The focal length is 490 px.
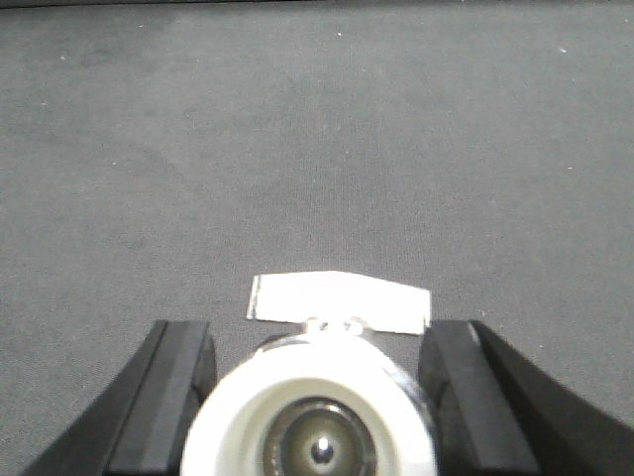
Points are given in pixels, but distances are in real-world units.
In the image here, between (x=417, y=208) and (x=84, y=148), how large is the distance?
386 millimetres

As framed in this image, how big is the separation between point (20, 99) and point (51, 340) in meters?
0.41

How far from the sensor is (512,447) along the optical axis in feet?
0.25

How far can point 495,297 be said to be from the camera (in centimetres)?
40.2

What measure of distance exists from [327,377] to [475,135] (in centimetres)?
50.9

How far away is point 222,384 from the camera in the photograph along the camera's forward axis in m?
0.09

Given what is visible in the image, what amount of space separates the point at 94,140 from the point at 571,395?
600 millimetres

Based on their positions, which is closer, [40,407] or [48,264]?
[40,407]

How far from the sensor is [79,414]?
0.33 meters

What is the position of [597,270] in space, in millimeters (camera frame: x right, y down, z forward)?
(238, 41, 417)

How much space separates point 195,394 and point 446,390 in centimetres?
4.6

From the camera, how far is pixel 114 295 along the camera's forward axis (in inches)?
16.32

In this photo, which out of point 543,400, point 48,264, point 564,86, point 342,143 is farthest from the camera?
point 564,86

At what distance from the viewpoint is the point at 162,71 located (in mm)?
685

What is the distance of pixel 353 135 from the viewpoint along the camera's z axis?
0.56m

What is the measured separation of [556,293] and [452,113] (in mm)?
264

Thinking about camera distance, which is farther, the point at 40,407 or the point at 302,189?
the point at 302,189

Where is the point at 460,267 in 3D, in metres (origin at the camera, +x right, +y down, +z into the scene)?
(0.124, 0.039, 0.422)

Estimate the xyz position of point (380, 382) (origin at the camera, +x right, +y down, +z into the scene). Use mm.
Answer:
(12, 30, 93)

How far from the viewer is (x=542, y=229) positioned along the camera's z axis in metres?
0.45

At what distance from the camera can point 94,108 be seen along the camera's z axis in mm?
631

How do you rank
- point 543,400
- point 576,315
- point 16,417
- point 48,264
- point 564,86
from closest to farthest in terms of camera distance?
point 543,400 < point 16,417 < point 576,315 < point 48,264 < point 564,86

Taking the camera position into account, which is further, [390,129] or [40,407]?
[390,129]
